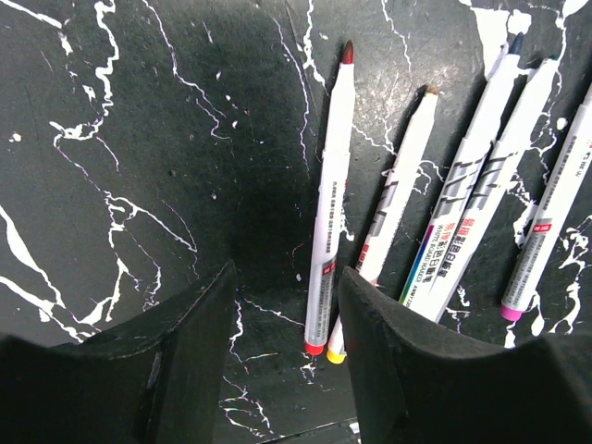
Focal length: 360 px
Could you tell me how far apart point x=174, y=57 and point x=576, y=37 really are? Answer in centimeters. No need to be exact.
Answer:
13 cm.
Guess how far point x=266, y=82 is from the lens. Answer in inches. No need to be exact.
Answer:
5 in.
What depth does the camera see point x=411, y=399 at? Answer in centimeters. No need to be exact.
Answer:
6 cm.
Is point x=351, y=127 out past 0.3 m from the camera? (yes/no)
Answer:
No.
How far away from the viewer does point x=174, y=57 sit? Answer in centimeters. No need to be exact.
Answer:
12 cm.
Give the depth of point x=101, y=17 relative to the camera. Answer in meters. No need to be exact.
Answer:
0.11 m.
